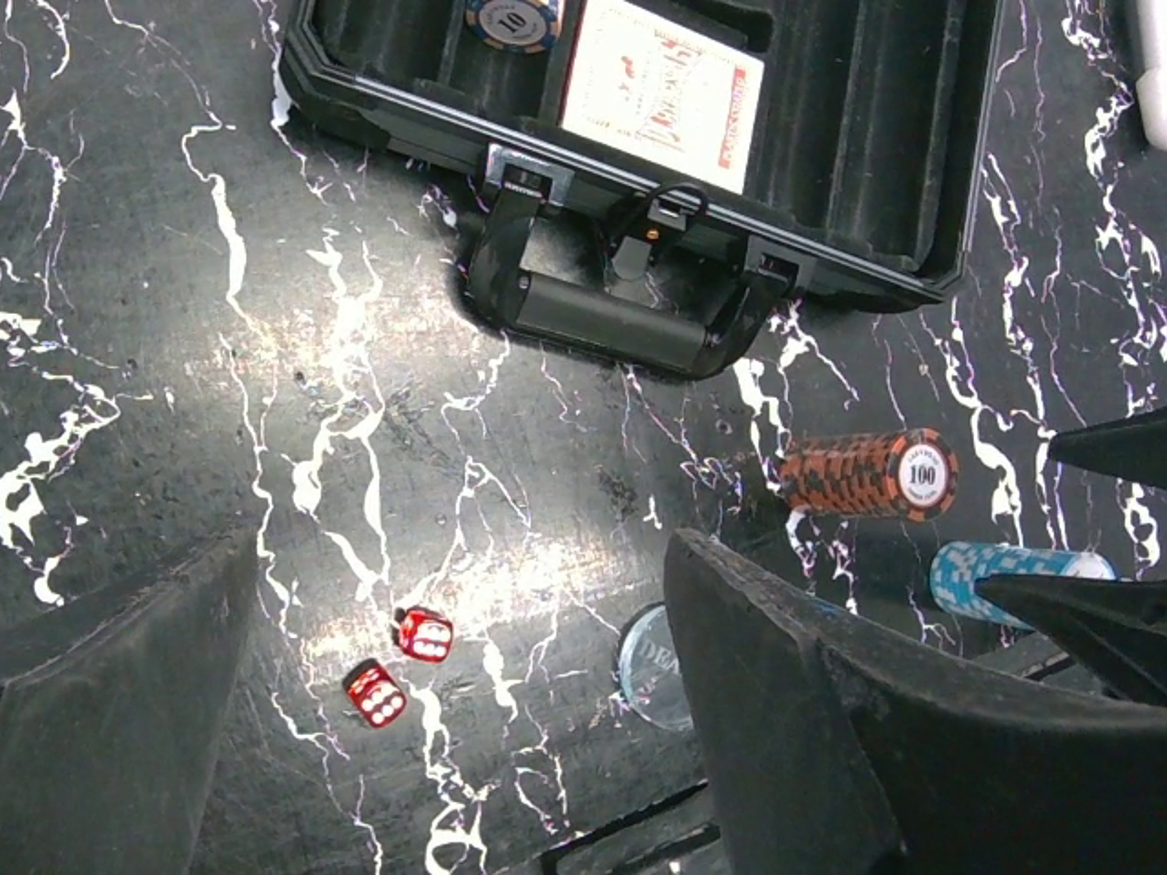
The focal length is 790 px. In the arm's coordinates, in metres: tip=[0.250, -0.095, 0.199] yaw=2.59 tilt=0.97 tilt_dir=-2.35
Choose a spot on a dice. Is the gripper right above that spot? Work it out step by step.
Dice: pixel (372, 691)
Where the gripper would land: (319, 511)
Offset right in the image ≈ 0.020 m
Offset up in the image ≈ -0.070 m
Image right, in the arm's axes = (cos(yaw), sin(yaw)) = (cos(2.59), sin(2.59)) = (-0.852, 0.524)
Image up, in the arm's axes = (-sin(yaw), cos(yaw)) = (-0.524, -0.852)
Move = offset right * image right + offset up * image up = 0.020 * (-0.852, 0.524) + (-0.070) * (-0.524, -0.852) = (0.020, 0.070) m
Goal = tip + move = (0.250, -0.095) + (0.020, 0.070) = (0.270, -0.025) m
Length of the move = sqrt(0.020^2 + 0.070^2) = 0.073 m
Lined up (within 0.02 m)? 0.073 >= 0.02, so no
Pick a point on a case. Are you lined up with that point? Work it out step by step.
Case: pixel (872, 46)
Where the gripper would land: (319, 511)
Offset right in the image ≈ 0.276 m
Offset up in the image ≈ 0.239 m
Image right, in the arm's axes = (cos(yaw), sin(yaw)) = (cos(2.59), sin(2.59)) = (-0.852, 0.524)
Image up, in the arm's axes = (-sin(yaw), cos(yaw)) = (-0.524, -0.852)
Move = offset right * image right + offset up * image up = 0.276 * (-0.852, 0.524) + 0.239 * (-0.524, -0.852) = (-0.360, -0.059) m
Goal = tip + move = (0.250, -0.095) + (-0.360, -0.059) = (-0.110, -0.154) m
Length of the move = sqrt((-0.360)^2 + (-0.059)^2) = 0.365 m
Lined up (within 0.02 m)? 0.365 >= 0.02, so no
